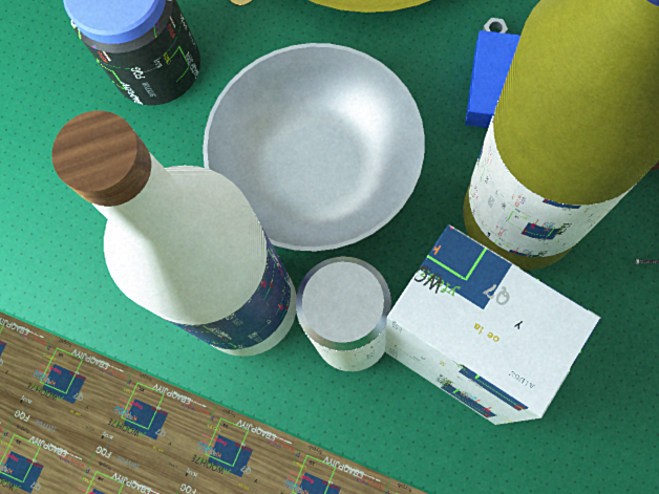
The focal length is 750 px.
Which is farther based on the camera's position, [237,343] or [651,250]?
[651,250]

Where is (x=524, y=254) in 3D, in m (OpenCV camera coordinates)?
(0.131, 0.005, 0.504)

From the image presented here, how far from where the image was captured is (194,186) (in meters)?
0.337

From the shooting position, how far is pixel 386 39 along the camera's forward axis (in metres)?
0.600

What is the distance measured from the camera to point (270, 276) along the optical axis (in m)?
0.422

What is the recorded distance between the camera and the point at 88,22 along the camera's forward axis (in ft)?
1.632

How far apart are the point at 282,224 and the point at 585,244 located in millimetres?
222

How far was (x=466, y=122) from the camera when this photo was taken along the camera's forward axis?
0.572 m

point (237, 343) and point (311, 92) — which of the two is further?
point (311, 92)

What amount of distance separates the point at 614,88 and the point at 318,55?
0.971 feet

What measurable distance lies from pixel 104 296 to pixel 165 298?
22.7 cm

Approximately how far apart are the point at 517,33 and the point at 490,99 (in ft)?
0.257

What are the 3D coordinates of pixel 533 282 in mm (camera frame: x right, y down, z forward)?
(105, 18, 387)

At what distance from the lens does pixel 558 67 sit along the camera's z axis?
313 mm

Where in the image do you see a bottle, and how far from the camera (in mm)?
[178, 237], 325 mm

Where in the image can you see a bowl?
(317,144)

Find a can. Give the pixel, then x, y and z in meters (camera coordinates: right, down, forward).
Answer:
(345, 312), at (0.009, 0.036, 0.412)

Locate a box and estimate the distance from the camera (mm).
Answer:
(487, 330), 382 mm

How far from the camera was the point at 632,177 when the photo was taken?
0.364m

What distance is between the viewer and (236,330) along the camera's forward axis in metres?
0.441
